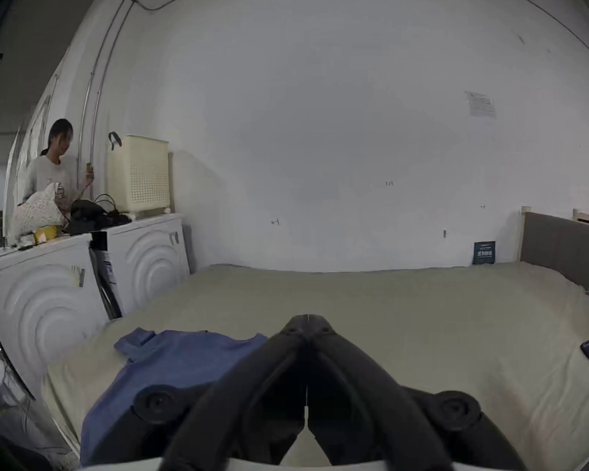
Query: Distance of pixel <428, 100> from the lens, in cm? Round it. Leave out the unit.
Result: 89
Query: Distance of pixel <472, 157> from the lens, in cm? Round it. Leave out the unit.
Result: 89
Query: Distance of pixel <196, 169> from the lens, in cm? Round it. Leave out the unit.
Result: 128
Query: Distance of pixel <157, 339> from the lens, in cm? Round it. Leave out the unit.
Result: 54
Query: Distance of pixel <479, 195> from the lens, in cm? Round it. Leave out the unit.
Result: 92
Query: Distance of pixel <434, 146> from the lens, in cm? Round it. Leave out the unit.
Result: 94
